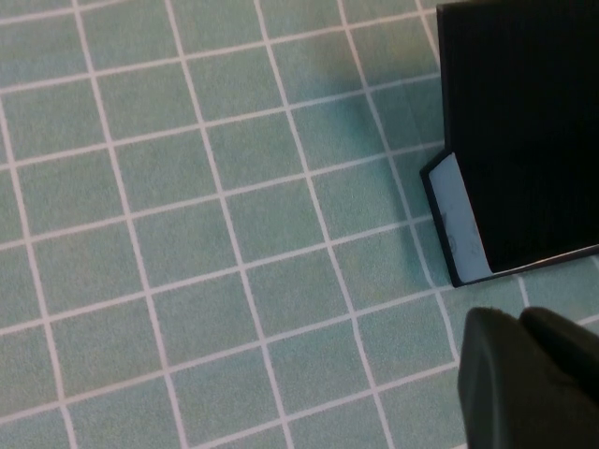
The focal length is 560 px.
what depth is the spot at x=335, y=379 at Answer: 283 mm
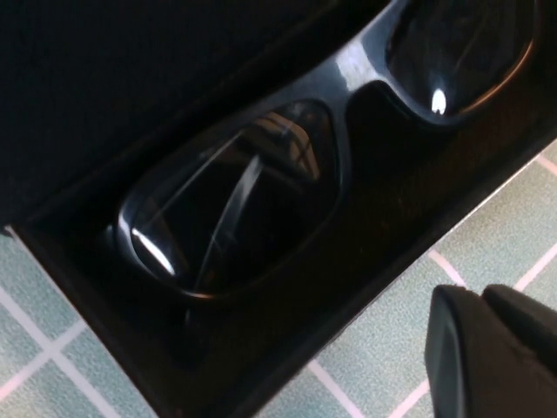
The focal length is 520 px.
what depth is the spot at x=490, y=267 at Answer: 158 mm
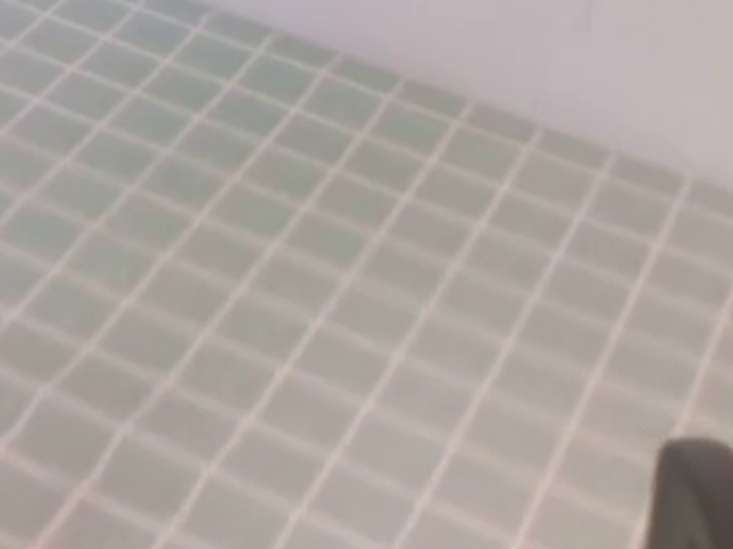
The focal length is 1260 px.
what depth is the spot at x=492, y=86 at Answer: 845 mm
